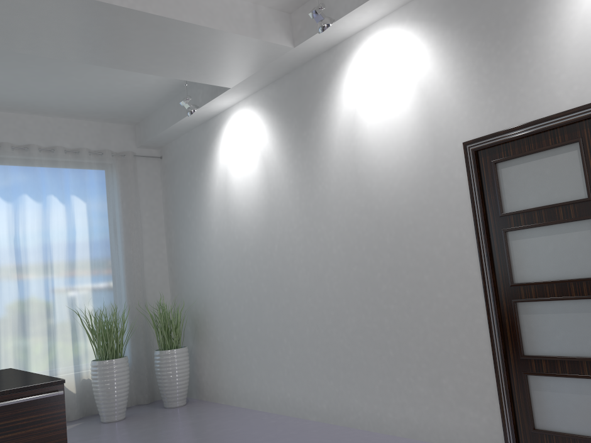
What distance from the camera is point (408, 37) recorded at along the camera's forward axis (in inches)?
163

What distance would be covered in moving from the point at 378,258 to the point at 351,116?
1.19m

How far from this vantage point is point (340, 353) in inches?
186

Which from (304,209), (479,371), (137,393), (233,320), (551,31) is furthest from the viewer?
(137,393)

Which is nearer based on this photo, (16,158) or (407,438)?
(407,438)

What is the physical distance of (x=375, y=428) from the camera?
14.5 ft

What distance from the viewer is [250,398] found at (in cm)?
579

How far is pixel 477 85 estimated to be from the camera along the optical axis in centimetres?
368

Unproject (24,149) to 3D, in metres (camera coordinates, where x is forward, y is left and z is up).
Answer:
(6.32, 3.06, 0.82)

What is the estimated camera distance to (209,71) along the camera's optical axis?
500 centimetres

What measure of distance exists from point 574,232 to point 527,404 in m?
1.11

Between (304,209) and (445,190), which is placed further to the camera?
(304,209)

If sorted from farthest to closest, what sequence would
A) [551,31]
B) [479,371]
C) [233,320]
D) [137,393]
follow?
[137,393], [233,320], [479,371], [551,31]

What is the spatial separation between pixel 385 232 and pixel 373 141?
72cm

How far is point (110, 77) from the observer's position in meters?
5.66

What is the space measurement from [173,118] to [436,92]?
3.46 meters

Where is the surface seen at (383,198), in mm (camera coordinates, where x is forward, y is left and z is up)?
(4333, -687, 176)

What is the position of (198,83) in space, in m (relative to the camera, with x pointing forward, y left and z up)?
(5.96, 1.03, 1.47)

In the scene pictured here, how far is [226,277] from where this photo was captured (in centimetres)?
613

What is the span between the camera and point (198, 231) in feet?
21.7

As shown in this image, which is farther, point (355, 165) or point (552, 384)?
point (355, 165)

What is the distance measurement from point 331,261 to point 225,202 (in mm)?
1799

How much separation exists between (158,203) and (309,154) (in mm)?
3009
